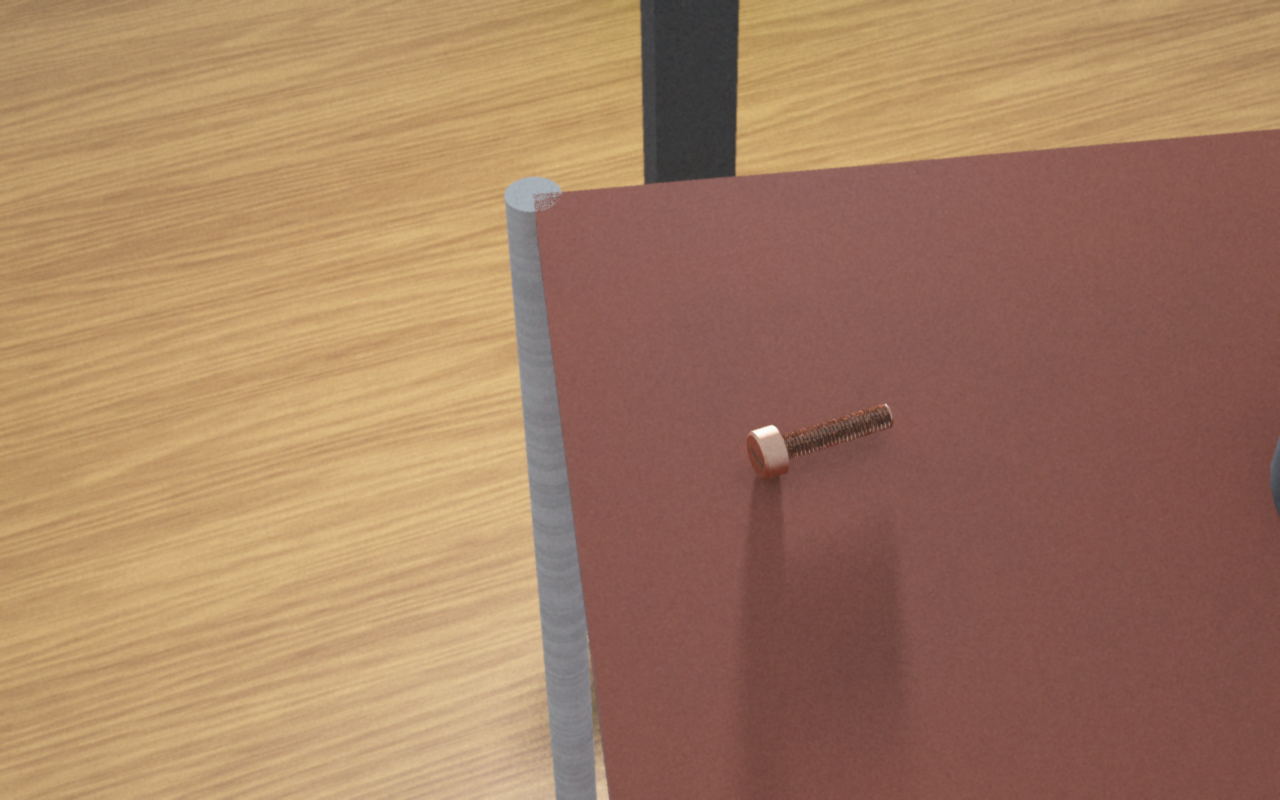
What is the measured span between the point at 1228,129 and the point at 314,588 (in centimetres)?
151.0

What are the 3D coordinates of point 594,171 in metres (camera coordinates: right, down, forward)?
(-0.066, -0.330, 2.729)

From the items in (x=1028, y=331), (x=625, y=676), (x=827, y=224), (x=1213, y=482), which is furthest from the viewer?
(x=827, y=224)

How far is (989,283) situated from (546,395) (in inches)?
4.51

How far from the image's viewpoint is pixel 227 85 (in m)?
2.90

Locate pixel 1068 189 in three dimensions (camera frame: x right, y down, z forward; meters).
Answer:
(0.095, -0.047, 0.417)

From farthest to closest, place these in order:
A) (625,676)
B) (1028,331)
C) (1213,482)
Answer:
(1028,331)
(1213,482)
(625,676)

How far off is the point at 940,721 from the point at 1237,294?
13.0 cm

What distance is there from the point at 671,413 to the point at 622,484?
21mm

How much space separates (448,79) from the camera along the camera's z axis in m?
2.90

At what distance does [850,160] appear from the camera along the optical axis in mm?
2736

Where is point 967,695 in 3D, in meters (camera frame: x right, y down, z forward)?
(0.055, 0.050, 0.317)

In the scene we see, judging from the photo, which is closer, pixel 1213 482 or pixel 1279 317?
pixel 1213 482

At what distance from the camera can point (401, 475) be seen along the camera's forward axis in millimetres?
2293

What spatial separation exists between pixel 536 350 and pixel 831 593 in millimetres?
132

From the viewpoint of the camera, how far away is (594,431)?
1.197ft

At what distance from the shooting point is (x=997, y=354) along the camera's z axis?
37.9 cm

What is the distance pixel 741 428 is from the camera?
1.196 feet

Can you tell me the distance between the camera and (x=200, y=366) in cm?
244.1

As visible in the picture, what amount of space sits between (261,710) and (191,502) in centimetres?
33.6

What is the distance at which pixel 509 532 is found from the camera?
2.22 m

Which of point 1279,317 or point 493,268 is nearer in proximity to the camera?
point 1279,317

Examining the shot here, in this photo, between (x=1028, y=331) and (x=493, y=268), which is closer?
(x=1028, y=331)
